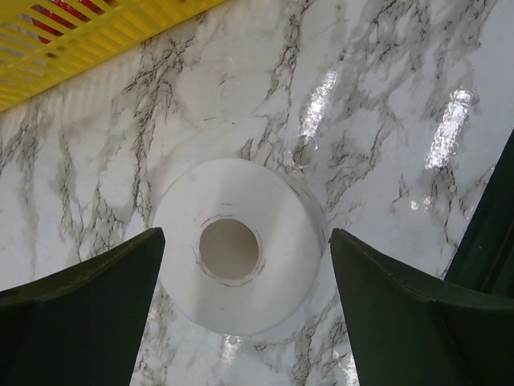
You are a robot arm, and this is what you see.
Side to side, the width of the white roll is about one hundred eight millimetres.
